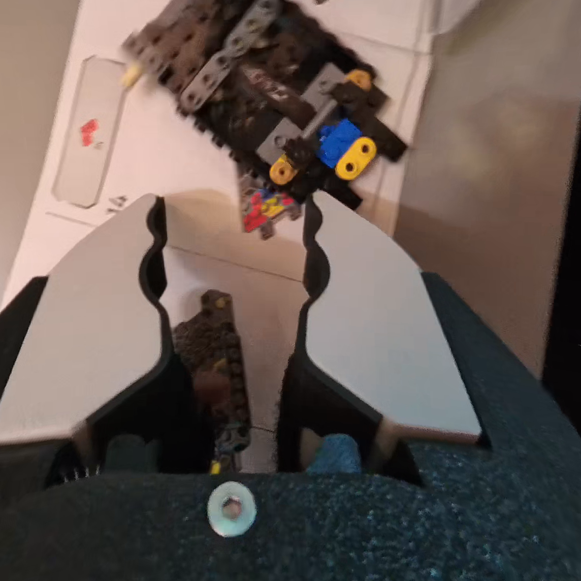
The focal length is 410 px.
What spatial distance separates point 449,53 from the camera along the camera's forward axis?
6.05 inches

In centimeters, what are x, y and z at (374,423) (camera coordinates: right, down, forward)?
(1.2, 1.9, 7.0)

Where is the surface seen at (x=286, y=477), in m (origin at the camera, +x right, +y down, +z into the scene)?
(-0.001, 0.023, 0.058)

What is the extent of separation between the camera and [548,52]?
160 millimetres

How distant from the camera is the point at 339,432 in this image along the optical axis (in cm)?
7.6

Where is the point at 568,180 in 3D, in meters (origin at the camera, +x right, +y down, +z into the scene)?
(0.102, -0.044, 0.166)

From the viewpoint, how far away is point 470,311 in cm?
8.9

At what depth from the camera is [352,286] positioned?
9.3 cm

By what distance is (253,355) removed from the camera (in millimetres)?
151

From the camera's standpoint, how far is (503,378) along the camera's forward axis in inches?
3.07

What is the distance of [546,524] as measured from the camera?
0.062 meters

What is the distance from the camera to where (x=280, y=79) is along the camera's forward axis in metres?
0.134
